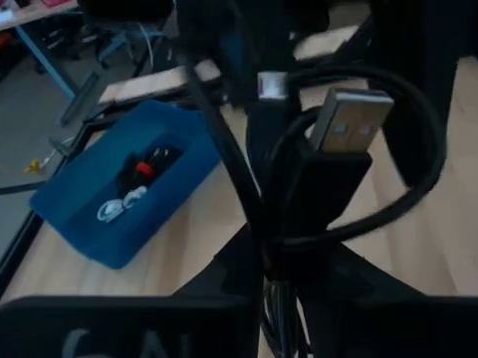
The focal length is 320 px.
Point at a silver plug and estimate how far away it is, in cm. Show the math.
Location: (349, 118)
Edge pixels: (339, 152), (363, 89)
Apparent size = √((363 - 339)² + (152 - 89)²) = 67 px
Physical size ≈ 1.5 cm
Depth = focal length × physical size / apparent size = 320 × 1.5 / 67 = 7.2 cm
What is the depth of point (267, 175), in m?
0.088
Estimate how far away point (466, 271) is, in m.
0.314
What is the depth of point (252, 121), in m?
0.097
